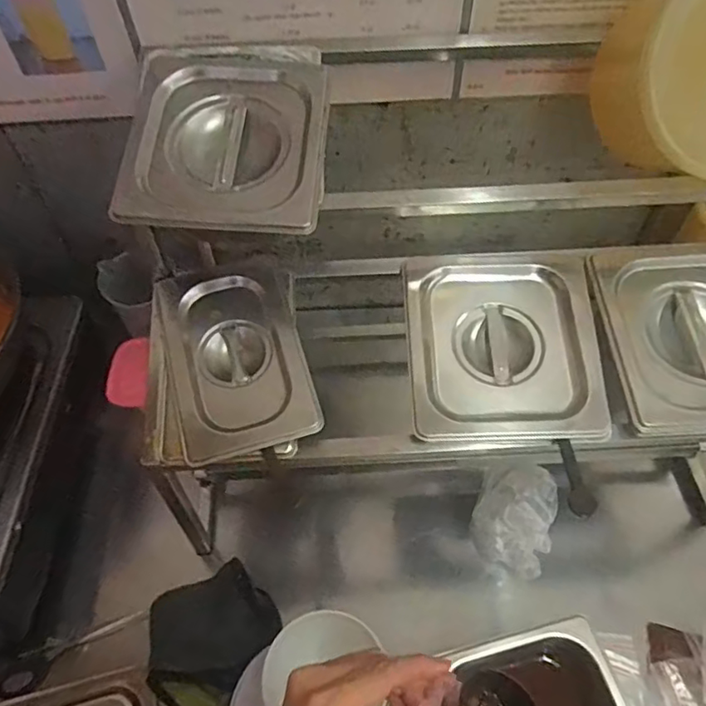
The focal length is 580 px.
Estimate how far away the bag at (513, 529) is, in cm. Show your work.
Edges: (523, 463), (524, 580)
Physical span ≈ 12.7 cm
Span in pixels = √((524 - 523)² + (580 - 463)²) = 117 px
Depth = focal length · physical span / span in pixels = 580 · 12.7 / 117 = 63.0 cm
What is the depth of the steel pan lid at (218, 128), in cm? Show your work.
Edges: (126, 143), (325, 142)
Physical span ≈ 16.7 cm
Span in pixels = √((325 - 126)² + (143 - 142)²) = 199 px
Depth = focal length · physical span / span in pixels = 580 · 16.7 / 199 = 48.7 cm
